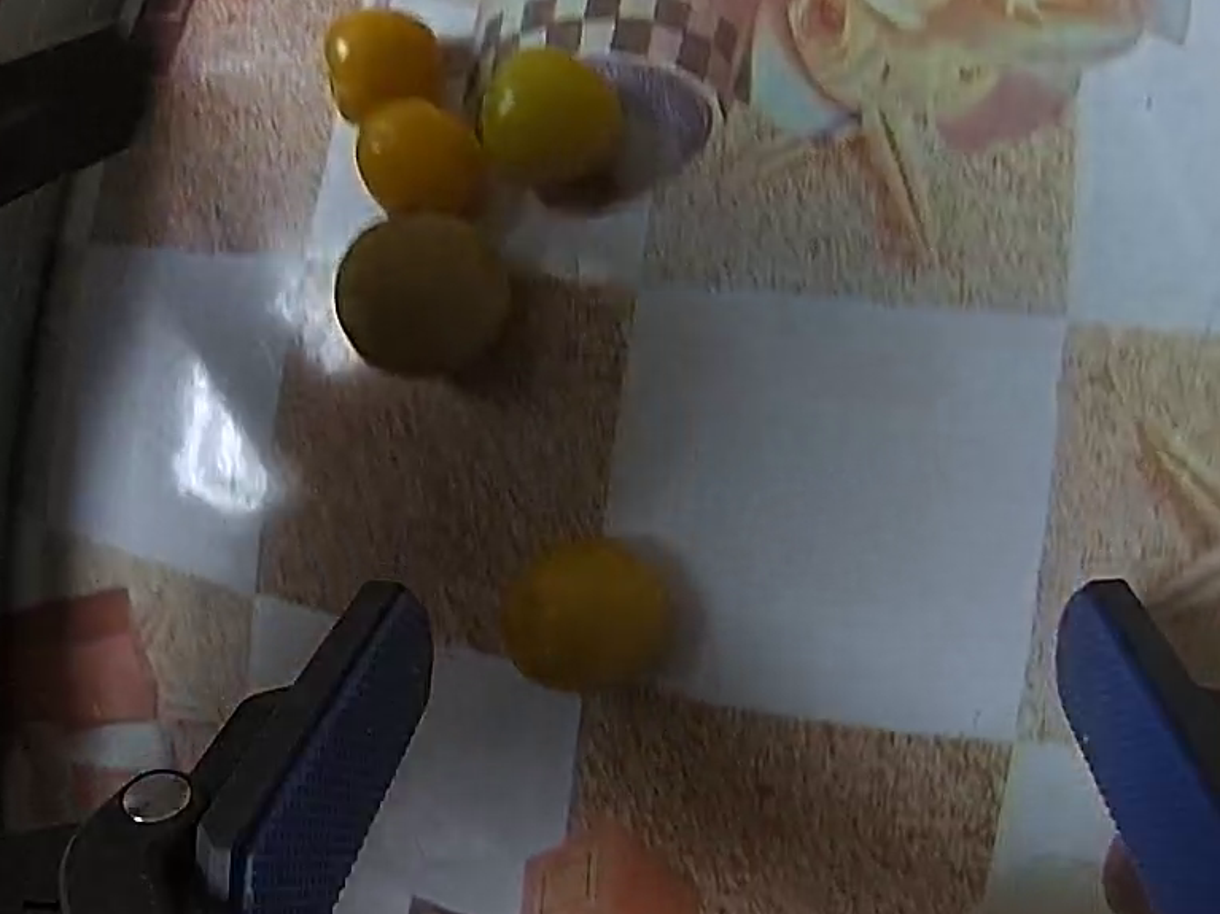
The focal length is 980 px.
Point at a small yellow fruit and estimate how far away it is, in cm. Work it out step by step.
Pixel: (584, 615)
Opposite edges: (503, 615), (667, 615)
Apparent size = 667 - 503 = 164 px
Actual size ~ 2.3 cm
Distance from the camera = focal length * actual size / apparent size = 980 * 2.3 / 164 = 13.7 cm
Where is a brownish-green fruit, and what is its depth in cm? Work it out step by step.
Pixel: (425, 285)
Opposite edges: (423, 215), (423, 375)
Apparent size = 375 - 215 = 160 px
Actual size ~ 2.4 cm
Distance from the camera = focal length * actual size / apparent size = 980 * 2.4 / 160 = 14.7 cm
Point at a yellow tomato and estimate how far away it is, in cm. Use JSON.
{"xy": [380, 56], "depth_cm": 15.1}
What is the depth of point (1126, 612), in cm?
10.6
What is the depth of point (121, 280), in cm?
17.6
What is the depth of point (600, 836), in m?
0.139
